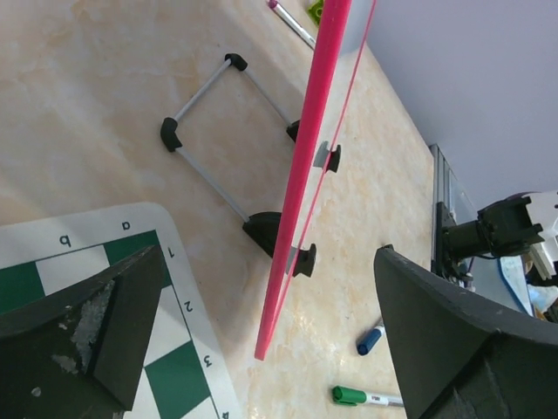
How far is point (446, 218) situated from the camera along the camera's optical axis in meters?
0.748

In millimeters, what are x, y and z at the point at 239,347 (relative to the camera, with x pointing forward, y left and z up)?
(269, 29, -99)

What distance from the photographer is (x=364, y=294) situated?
0.429 meters

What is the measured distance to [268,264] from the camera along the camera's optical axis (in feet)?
1.057

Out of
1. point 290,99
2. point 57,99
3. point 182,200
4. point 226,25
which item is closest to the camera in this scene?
point 57,99

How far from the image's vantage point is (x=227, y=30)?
0.393 meters

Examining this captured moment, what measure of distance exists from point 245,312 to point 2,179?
17.8 centimetres

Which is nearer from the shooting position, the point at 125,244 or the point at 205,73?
the point at 125,244

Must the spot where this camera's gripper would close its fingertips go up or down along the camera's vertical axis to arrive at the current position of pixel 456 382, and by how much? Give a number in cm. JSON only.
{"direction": "down", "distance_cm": 1.7}

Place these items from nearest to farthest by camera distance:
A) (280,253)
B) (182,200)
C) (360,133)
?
(280,253), (182,200), (360,133)

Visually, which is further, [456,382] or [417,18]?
[417,18]

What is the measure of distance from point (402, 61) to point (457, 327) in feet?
2.803

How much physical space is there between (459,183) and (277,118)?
72.3cm

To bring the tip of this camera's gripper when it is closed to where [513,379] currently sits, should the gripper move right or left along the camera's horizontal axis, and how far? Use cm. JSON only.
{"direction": "right", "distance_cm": 4.4}

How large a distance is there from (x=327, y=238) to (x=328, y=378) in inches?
5.51

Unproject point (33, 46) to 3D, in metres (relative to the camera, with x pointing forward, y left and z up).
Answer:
(0.222, 0.150, 0.099)

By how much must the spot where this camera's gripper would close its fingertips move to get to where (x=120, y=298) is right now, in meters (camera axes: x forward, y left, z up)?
(-0.048, 0.038, -0.005)

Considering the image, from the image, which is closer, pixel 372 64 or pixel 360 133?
pixel 360 133

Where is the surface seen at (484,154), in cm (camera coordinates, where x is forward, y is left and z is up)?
(90.8, -48.8, 13.0)

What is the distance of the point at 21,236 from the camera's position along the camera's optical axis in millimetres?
184

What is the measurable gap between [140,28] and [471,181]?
89.3cm

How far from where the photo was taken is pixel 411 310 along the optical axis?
10.6 centimetres

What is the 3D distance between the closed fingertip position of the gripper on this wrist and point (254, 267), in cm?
16.2

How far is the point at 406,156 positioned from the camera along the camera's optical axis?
0.717 meters

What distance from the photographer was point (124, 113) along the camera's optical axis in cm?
25.8

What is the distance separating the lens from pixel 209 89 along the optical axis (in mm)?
340

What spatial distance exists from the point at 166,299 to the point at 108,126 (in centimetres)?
12.1
